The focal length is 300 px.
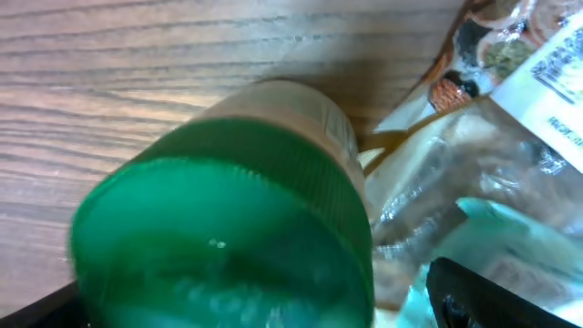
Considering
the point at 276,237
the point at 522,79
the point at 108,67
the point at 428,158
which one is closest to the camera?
the point at 276,237

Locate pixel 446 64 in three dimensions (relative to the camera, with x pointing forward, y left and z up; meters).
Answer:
(0.100, -0.054, 0.034)

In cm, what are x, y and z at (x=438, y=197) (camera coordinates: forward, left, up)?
(11.5, -5.9, -1.4)

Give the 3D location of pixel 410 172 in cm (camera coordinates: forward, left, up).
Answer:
(11.3, -4.7, -0.4)

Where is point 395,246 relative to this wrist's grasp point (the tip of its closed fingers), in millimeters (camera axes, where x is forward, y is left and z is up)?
(25, -44, 1)

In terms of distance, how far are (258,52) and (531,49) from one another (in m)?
0.090

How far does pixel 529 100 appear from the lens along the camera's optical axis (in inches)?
3.37

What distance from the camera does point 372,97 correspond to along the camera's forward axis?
0.120m

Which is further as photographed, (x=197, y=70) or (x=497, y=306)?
(x=197, y=70)

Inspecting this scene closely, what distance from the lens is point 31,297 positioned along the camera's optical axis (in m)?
0.225

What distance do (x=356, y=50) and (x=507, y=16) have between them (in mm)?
47

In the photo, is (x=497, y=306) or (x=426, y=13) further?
(x=426, y=13)

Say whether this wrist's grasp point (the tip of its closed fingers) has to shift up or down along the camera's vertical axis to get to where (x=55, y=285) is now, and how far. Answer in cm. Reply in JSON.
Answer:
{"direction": "down", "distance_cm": 5.5}

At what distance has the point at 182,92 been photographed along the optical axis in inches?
5.21

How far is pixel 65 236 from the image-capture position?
18.7cm

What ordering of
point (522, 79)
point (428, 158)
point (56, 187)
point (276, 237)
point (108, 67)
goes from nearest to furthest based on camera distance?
point (276, 237), point (522, 79), point (428, 158), point (108, 67), point (56, 187)

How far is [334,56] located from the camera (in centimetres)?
11.5

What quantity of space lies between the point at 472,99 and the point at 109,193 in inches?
4.07

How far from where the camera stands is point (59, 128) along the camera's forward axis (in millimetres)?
152

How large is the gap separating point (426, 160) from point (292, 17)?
0.243ft

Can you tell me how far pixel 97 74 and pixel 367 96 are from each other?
0.122 metres

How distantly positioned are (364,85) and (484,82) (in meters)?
0.041

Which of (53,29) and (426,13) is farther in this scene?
(53,29)

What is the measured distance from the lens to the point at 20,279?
0.217 meters

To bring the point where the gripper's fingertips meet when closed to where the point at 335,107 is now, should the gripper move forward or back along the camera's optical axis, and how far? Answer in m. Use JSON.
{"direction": "forward", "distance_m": 0.024}

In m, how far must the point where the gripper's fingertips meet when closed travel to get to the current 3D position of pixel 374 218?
0.049

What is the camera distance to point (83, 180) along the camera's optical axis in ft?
0.542
